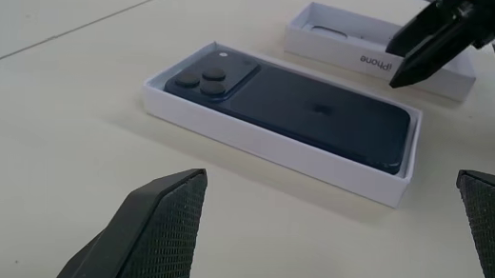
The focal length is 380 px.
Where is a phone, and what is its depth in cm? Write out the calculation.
Pixel: (361, 129)
Opposite edges: (187, 67), (406, 144)
Span in the image = sqrt((406 - 187)**2 + (144 - 67)**2) = 232 px
True span ~ 15.7 cm
Distance = focal length * true span / span in the image = 380 * 15.7 / 232 = 25.7 cm
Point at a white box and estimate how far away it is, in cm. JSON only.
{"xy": [385, 188], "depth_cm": 21.3}
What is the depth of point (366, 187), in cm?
21.7
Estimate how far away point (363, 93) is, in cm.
28.2
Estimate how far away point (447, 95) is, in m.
0.354
